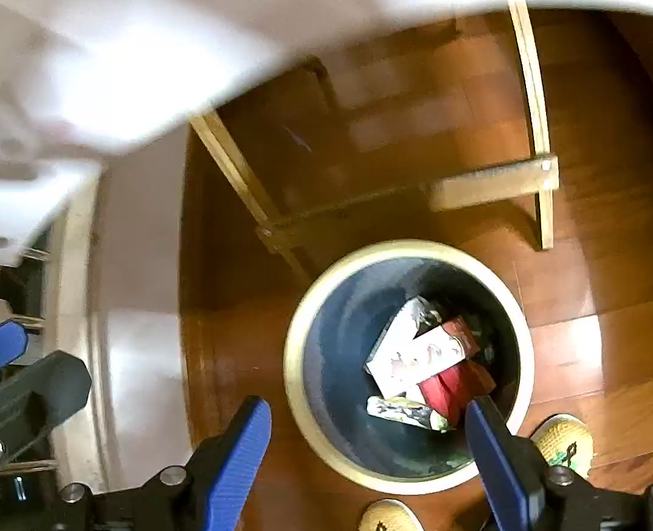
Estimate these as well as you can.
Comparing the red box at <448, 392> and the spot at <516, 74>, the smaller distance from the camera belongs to the red box at <448, 392>.
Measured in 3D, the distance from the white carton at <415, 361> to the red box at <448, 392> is 6.6 cm.
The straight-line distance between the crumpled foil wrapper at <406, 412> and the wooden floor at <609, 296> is 35.5 cm.
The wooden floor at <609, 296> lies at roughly 44.2 cm from the camera.
